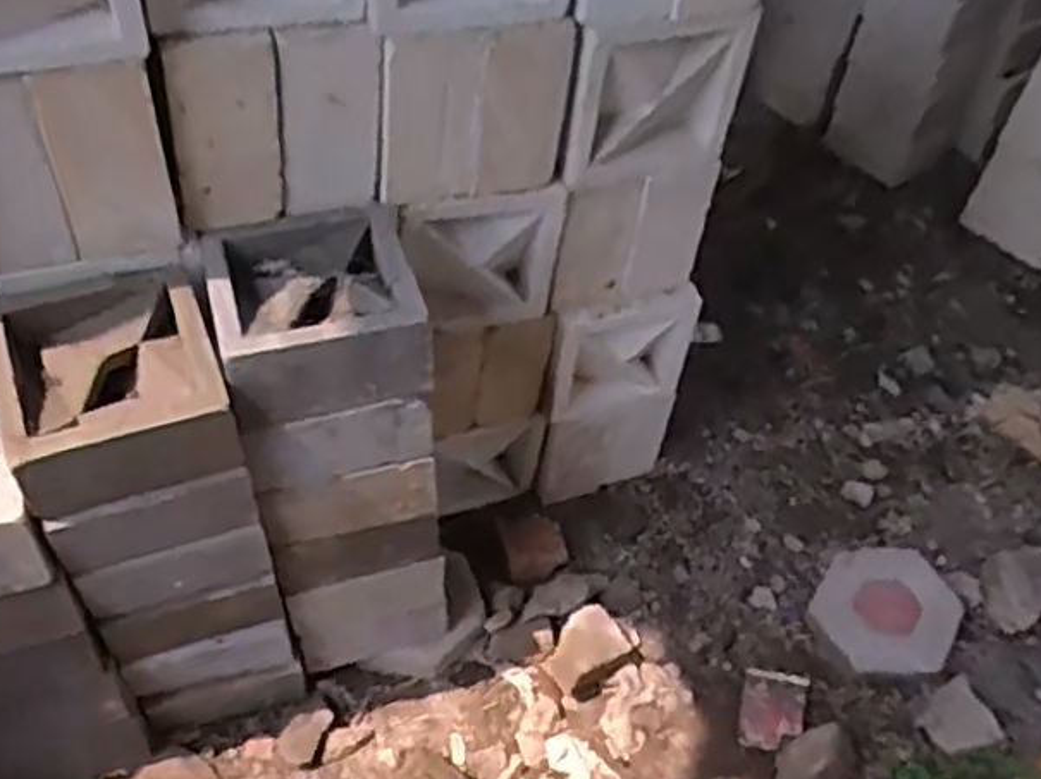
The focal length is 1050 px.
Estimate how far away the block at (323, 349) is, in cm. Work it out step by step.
Edge pixels: (214, 334), (422, 294)
Real span ≈ 21.6 cm
Apparent span = √((422 − 214)² + (334 − 294)²) = 212 px
Distance from the camera = focal length × real span / apparent span = 1050 × 21.6 / 212 = 107.0 cm
